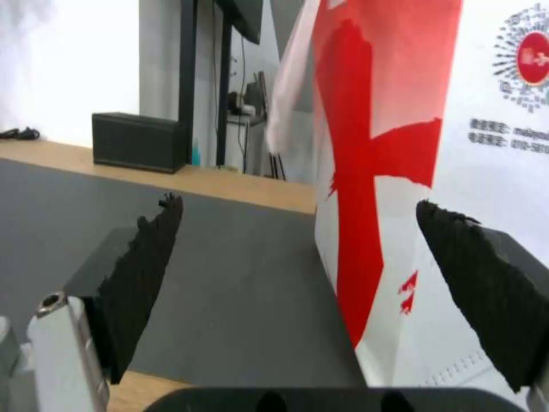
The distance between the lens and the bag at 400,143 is 186 mm.
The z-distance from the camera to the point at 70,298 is 75 mm.
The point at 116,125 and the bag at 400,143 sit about 706 mm from each other.
